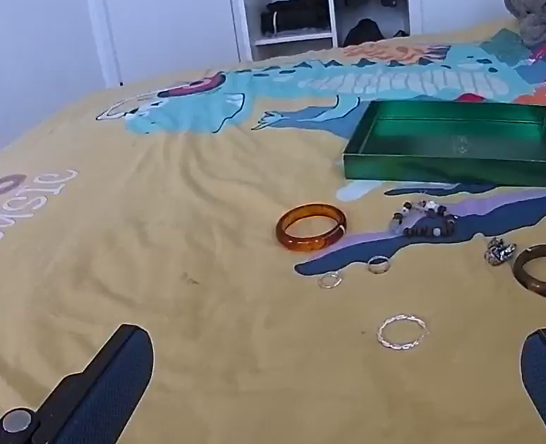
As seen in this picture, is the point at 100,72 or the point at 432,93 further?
the point at 100,72

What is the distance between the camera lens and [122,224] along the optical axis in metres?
0.542

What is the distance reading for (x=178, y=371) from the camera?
33.1 cm

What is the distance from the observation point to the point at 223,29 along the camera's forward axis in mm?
2320

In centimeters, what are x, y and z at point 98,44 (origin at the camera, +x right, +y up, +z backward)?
(-116.7, 111.7, -249.2)

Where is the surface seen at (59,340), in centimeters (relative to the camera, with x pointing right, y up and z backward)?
(-20.3, -11.1, -36.4)

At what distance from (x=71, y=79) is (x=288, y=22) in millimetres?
1372

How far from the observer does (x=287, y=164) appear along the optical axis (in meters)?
0.602

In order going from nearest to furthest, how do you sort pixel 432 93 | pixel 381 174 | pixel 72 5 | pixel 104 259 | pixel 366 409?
pixel 366 409, pixel 104 259, pixel 381 174, pixel 432 93, pixel 72 5

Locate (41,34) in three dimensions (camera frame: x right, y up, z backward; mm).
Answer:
(-1328, 1003, -2015)

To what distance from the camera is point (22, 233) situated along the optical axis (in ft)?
1.846

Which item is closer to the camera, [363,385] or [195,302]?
[363,385]

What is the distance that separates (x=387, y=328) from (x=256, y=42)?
69.97 inches

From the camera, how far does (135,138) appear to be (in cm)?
81.7

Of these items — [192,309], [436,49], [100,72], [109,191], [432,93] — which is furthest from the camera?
[100,72]

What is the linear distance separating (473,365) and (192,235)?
32.8 centimetres

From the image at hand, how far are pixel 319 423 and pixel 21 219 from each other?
558mm

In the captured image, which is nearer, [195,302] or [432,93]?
[195,302]

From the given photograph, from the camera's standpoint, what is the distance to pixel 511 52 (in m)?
0.937

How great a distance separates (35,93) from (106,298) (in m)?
2.110

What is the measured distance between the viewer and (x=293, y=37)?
1.823 metres

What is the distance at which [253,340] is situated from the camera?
1.145 ft

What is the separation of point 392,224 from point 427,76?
22.44 inches
